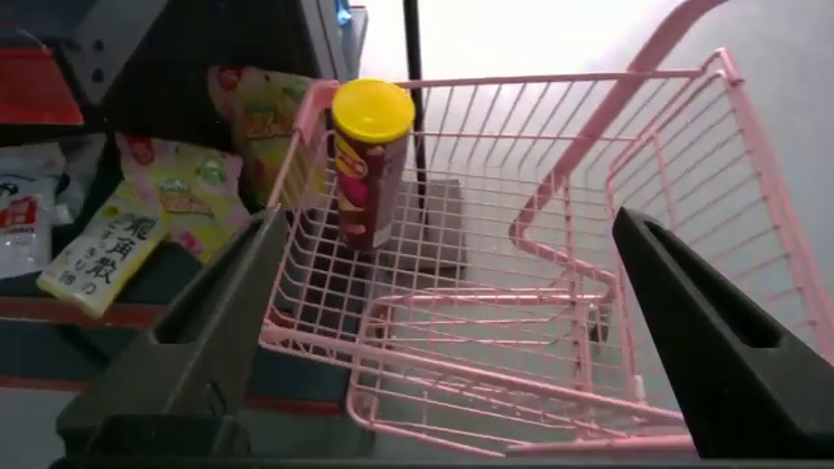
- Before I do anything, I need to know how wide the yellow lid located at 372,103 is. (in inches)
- 2.7in
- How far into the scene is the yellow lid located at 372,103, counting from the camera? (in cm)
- 36.6cm
